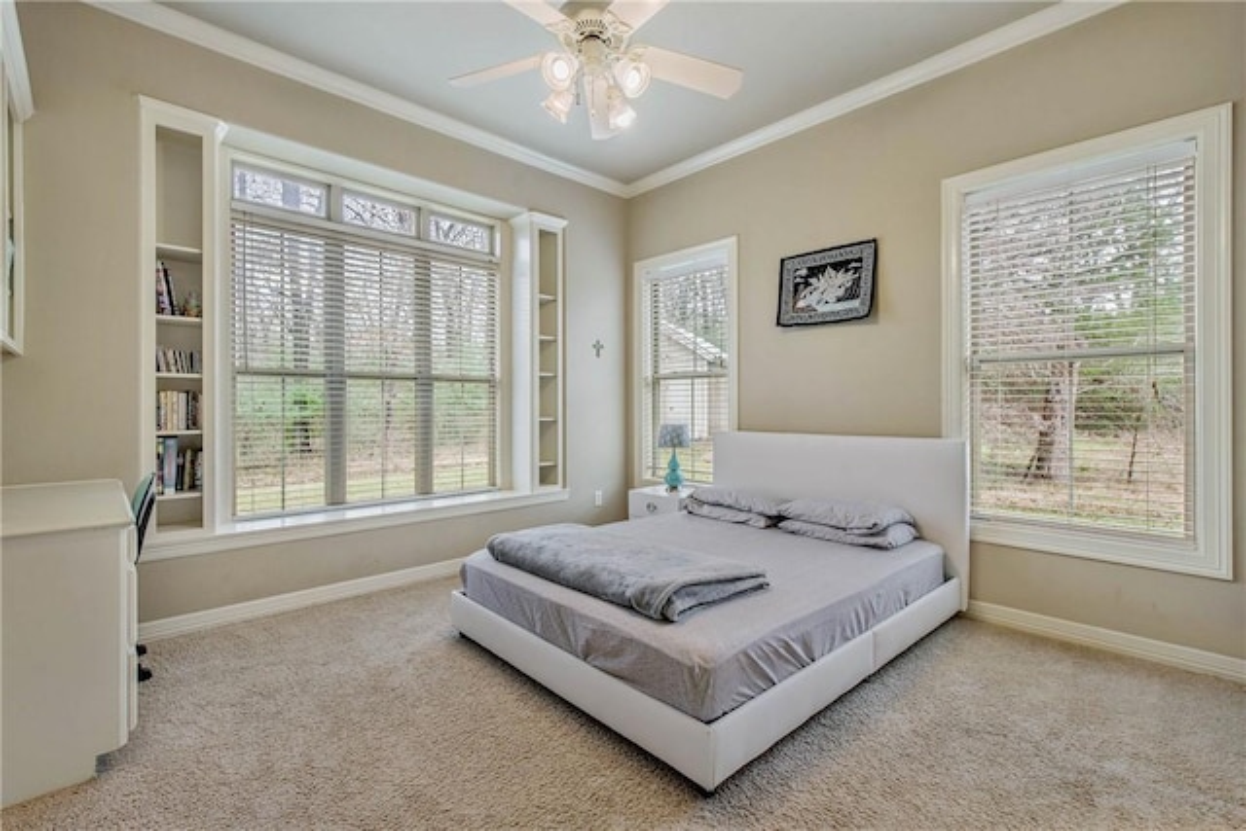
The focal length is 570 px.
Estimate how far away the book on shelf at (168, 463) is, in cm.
298.0
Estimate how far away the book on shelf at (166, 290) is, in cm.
294.5
